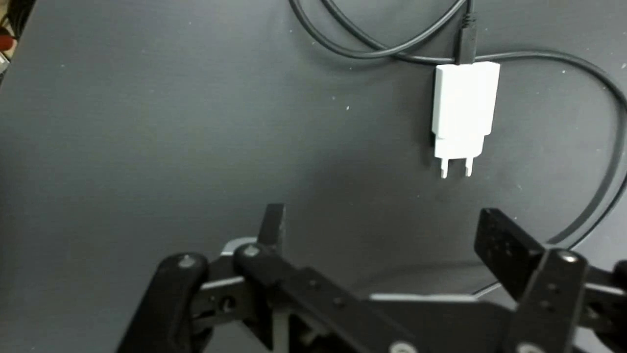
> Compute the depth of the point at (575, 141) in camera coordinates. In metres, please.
Approximately 0.285 metres
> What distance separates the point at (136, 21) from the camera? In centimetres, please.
Approximately 24.8 centimetres
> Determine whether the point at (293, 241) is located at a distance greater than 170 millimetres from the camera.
Yes
